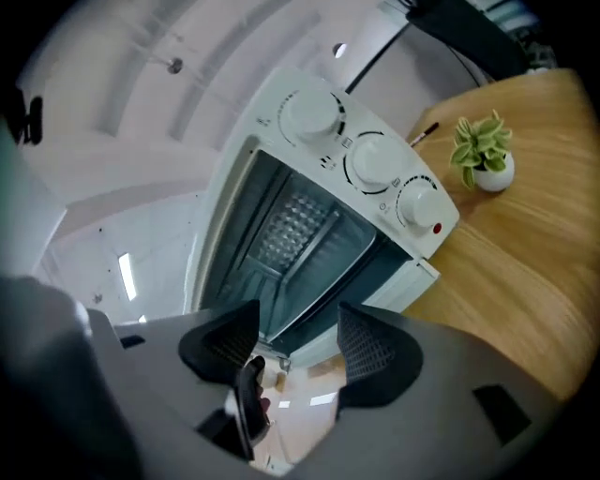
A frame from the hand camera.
what depth is the spot at column 249, row 127 at
Answer in centimetres.
9.5 centimeters.

Find a dimpled back wall and give the pixel.
column 292, row 225

I need the actual distance from the spot at column 397, row 201 to the spot at column 270, row 281, not the on-screen one. Answer in centimetres.
40.1 centimeters.

